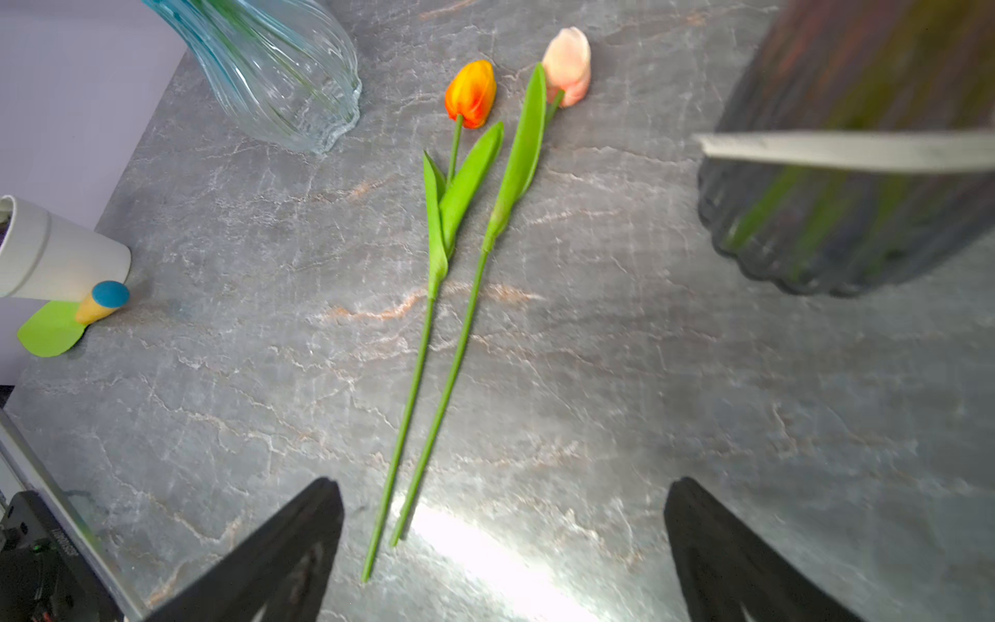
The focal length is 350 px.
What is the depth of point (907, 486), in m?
0.145
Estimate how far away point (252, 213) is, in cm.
33.9
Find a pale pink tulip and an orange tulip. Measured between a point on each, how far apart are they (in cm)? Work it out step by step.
Pale pink tulip: at (568, 53), depth ~ 22.3 cm
Orange tulip: at (471, 92), depth ~ 24.6 cm
Offset in the image plane ~ 6.4 cm
Depth offset = 24.6 - 22.3 = 2.3 cm
Total distance = sqrt(offset in the image plane**2 + depth offset**2) = sqrt(6.4**2 + 2.3**2) = 6.8 cm
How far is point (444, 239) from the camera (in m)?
0.239
